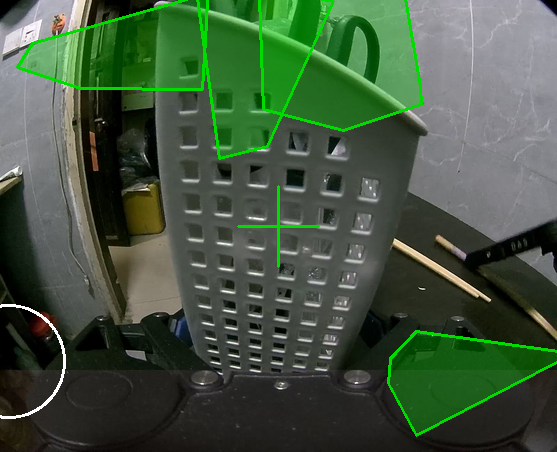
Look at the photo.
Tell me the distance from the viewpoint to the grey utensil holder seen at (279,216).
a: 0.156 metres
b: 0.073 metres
b: 0.073 metres
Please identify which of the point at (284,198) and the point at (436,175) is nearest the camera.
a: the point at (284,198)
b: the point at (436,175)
a: the point at (284,198)
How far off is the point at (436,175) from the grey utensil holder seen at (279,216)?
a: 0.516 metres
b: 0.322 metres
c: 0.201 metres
a: 0.516 metres
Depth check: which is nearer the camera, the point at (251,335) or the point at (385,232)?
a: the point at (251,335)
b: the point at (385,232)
b: the point at (385,232)
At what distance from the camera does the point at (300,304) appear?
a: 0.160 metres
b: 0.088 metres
b: 0.088 metres
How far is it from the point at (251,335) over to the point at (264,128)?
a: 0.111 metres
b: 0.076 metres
b: 0.076 metres
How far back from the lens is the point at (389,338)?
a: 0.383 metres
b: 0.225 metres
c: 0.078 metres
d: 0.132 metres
c: 0.078 metres
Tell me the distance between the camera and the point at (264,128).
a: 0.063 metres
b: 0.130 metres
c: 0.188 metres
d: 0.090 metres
a: 0.063 metres
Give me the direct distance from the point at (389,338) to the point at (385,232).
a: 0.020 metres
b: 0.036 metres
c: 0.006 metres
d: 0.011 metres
b: 0.036 metres
